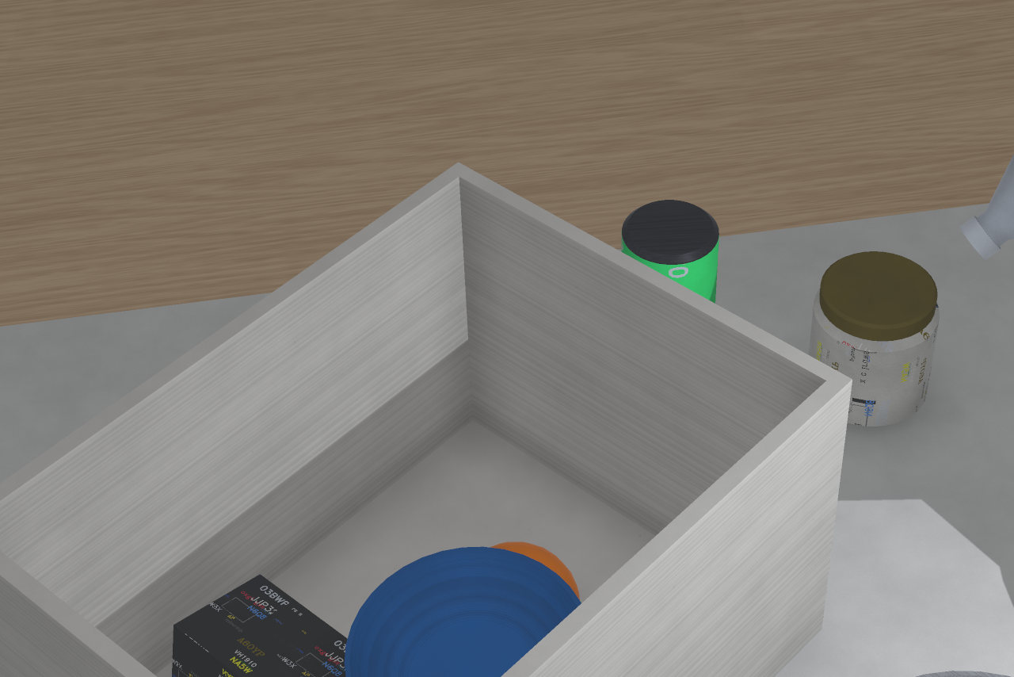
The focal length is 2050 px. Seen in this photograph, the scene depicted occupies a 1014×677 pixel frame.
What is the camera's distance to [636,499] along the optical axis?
1.34 m

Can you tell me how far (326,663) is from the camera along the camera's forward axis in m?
1.19

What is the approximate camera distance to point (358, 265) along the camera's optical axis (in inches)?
48.90

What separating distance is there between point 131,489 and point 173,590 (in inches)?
4.05

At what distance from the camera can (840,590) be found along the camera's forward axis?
4.308 feet

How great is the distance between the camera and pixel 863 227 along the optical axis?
1.57m

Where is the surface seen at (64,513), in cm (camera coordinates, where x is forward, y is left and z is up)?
(113.7, 24.5, -9.7)

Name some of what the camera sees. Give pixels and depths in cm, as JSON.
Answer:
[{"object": "jar", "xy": [878, 333], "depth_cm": 135.4}]

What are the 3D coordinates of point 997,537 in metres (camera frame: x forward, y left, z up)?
(1.342, -0.321, -0.130)

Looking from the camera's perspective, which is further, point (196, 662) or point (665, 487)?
point (665, 487)

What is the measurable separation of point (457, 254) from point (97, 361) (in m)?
0.32

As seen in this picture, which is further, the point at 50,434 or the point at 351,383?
the point at 50,434

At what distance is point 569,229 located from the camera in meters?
1.24

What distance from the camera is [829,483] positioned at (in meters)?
1.19

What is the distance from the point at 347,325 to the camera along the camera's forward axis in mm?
1262

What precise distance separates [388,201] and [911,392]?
1.65 meters

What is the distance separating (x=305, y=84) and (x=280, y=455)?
1971 mm
